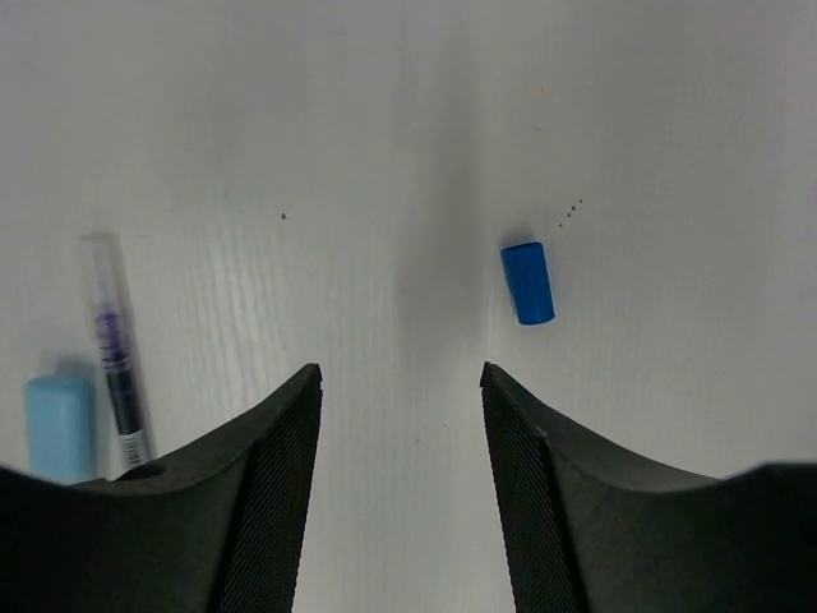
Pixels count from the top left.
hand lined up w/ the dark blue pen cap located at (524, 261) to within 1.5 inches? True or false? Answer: False
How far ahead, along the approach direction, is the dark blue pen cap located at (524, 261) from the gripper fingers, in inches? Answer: 2.4 inches
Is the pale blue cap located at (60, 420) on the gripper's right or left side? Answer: Left
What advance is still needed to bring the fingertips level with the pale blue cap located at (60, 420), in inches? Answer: 0.7 inches
